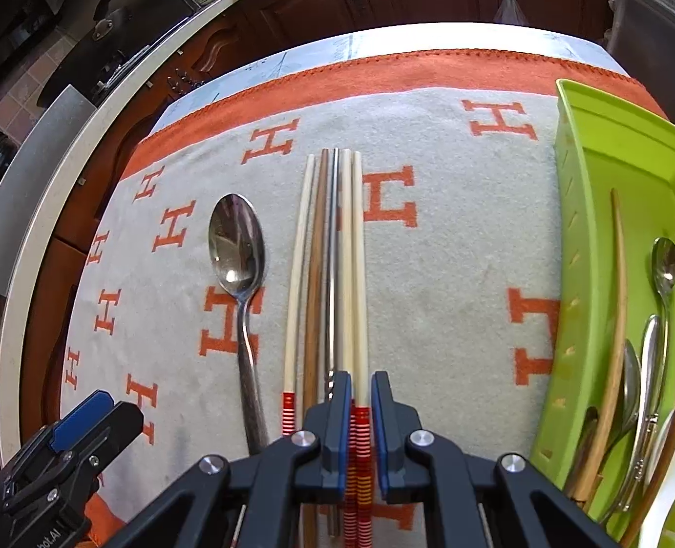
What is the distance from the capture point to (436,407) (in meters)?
0.115

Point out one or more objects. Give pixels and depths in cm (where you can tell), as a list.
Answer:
- steel spoon [237,249]: 16.6 cm
- orange-and-white H-pattern cloth [455,259]: 13.7 cm
- white spoon [670,469]
- lime-green slotted tray [568,210]: 11.1 cm

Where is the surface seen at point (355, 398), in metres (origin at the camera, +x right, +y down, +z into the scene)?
(0.007, 0.054, 0.121)

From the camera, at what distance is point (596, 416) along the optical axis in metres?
0.074

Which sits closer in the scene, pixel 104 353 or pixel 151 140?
pixel 104 353

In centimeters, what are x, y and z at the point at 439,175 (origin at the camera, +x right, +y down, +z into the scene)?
(5.8, -5.8, 15.9)

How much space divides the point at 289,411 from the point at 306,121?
0.209 meters

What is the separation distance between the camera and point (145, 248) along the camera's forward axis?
23.5cm

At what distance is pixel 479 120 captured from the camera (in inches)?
6.59

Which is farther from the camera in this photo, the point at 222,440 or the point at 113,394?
the point at 113,394

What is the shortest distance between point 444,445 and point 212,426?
0.135 metres

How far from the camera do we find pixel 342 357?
0.133 meters

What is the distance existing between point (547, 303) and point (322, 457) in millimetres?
117

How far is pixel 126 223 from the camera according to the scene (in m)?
0.272

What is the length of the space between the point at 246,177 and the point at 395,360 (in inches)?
6.76

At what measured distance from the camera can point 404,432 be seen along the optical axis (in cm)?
8.1

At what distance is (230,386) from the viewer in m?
0.152

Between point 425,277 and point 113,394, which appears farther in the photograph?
point 113,394
